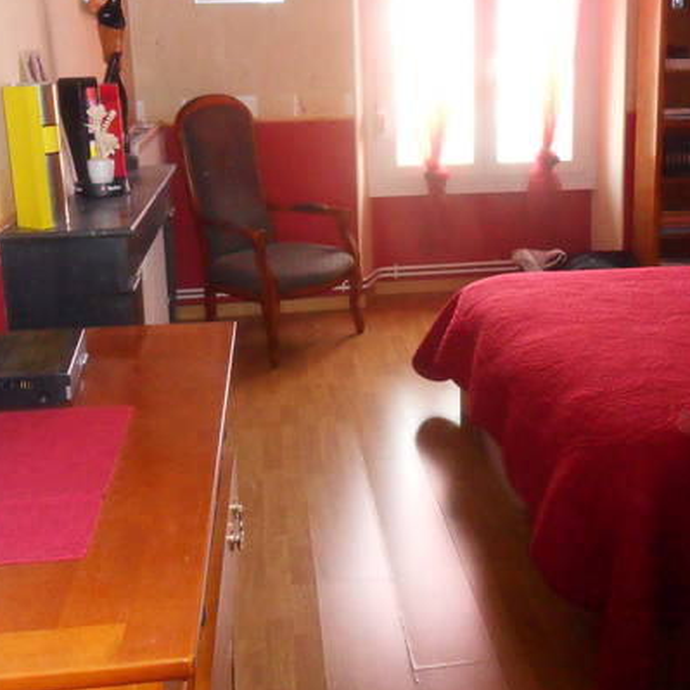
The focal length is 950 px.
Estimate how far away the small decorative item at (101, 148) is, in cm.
263.5
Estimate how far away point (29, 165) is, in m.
2.053
